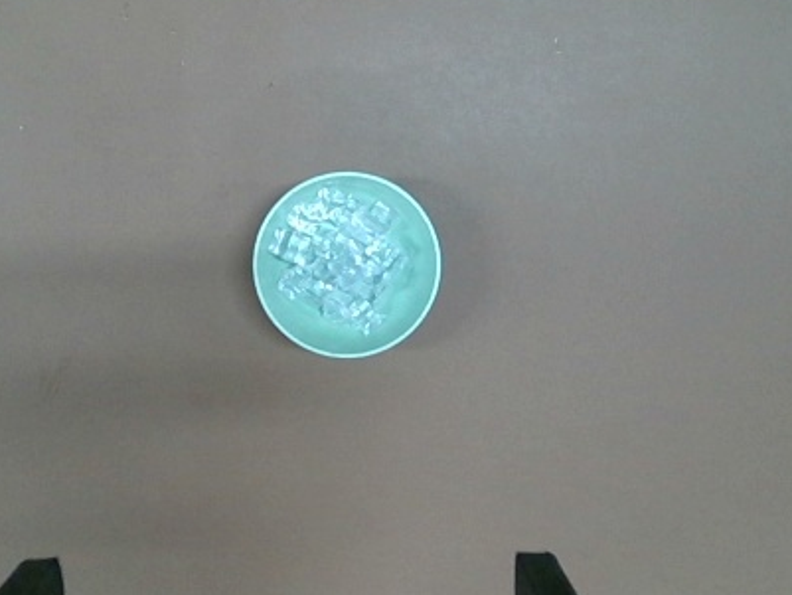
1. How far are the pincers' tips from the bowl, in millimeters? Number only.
418
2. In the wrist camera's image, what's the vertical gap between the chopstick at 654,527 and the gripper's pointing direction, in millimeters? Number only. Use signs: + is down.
not in view
